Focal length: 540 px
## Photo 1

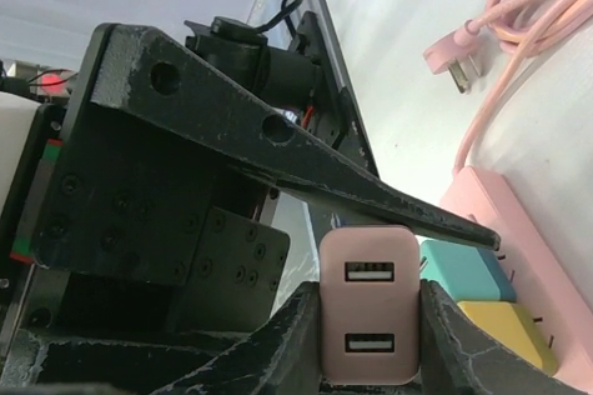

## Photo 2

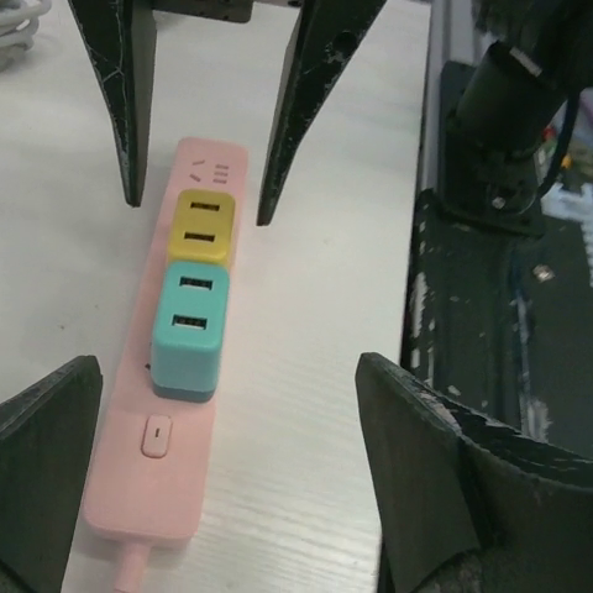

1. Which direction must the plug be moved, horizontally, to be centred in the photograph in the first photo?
left
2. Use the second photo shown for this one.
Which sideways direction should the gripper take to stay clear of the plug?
right
